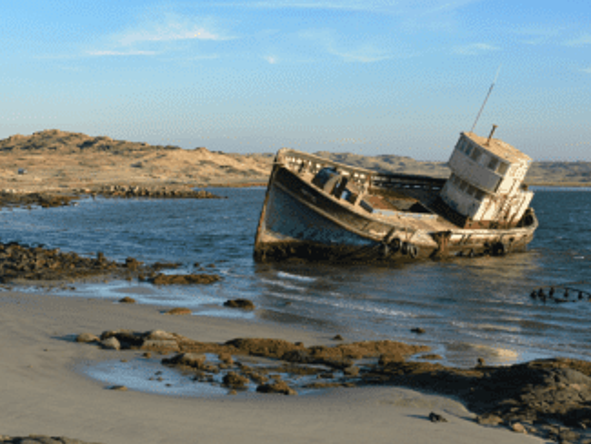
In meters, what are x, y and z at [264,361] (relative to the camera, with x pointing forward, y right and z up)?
(15.45, -0.69, -3.04)

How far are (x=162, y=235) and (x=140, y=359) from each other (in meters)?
33.7

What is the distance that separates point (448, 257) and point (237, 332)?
72.3 feet

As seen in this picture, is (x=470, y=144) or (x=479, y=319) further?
(x=470, y=144)

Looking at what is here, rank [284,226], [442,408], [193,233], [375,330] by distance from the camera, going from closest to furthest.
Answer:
[442,408]
[375,330]
[284,226]
[193,233]

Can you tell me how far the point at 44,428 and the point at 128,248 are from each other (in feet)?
98.9

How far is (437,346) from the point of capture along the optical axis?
725 inches

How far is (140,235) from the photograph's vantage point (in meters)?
46.9

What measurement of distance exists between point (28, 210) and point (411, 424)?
60.8 m

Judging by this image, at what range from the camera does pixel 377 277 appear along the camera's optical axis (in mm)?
31428

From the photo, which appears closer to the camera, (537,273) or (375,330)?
(375,330)

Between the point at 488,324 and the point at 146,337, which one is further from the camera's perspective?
the point at 488,324

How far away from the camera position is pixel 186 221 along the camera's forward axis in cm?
6190

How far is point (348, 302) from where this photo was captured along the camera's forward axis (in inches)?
984

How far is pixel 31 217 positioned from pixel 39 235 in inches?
599

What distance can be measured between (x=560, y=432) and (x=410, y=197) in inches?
1391

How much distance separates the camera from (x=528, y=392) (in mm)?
12499

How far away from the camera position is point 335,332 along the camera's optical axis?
64.6 feet

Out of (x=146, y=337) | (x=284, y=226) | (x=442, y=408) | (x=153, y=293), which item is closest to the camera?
(x=442, y=408)

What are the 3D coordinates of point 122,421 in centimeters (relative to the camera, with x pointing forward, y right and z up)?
(1037, -257, -296)

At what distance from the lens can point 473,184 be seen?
3951 centimetres

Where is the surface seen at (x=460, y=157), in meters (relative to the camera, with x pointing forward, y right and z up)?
(40.26, 9.29, 3.66)

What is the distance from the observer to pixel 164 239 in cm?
4547
